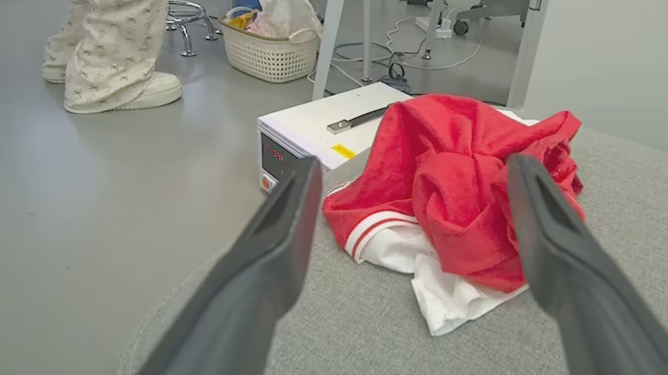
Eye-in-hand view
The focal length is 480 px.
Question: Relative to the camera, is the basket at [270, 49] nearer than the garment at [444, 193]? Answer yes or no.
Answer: No

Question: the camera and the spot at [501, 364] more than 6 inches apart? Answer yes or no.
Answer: Yes

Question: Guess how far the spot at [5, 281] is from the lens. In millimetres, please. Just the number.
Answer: 830

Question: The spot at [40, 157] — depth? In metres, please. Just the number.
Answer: 1.128

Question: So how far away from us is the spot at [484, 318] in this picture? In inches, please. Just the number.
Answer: 11.4

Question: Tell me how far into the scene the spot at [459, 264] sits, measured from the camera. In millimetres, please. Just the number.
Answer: 281

